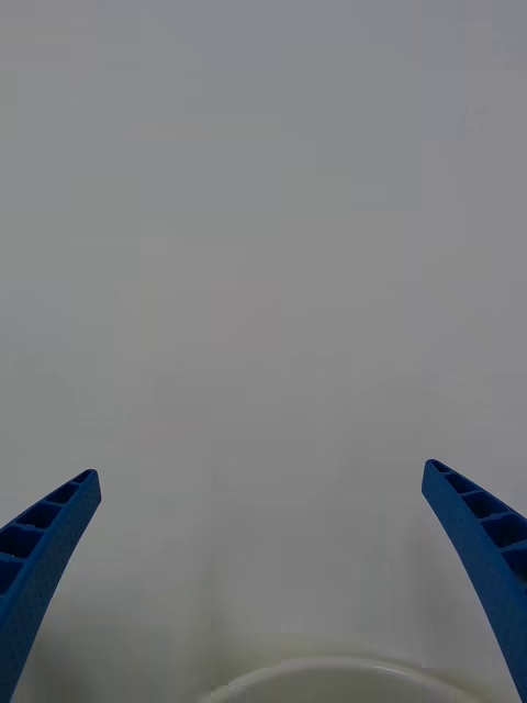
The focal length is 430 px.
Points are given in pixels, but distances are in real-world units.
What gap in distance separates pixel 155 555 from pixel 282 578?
0.257 feet

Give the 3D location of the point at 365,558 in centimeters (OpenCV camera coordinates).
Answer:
(5.4, 10.8, 22.5)

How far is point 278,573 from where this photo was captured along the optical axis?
0.779 feet

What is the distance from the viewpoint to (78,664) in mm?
294

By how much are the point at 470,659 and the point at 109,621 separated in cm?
21.2

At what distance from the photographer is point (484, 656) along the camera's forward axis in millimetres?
210

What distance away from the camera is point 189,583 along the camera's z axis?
0.253m

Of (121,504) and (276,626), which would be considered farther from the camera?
(121,504)

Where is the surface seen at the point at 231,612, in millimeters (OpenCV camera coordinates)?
(-18, 150, 247)

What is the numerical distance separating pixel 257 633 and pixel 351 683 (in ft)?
0.185

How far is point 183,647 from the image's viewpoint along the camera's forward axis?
0.261 meters

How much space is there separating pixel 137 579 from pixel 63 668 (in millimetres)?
113

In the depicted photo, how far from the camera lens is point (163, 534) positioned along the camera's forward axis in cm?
25.6

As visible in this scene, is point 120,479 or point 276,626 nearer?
point 276,626

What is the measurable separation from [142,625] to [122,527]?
2.56 inches

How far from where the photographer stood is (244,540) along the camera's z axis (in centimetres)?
24.4

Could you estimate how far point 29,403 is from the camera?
272mm

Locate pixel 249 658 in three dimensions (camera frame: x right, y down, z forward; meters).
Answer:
(-0.007, 0.177, 0.247)

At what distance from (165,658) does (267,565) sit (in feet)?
0.331

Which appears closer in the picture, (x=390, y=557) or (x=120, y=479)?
(x=390, y=557)

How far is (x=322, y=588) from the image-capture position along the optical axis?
23.0 centimetres
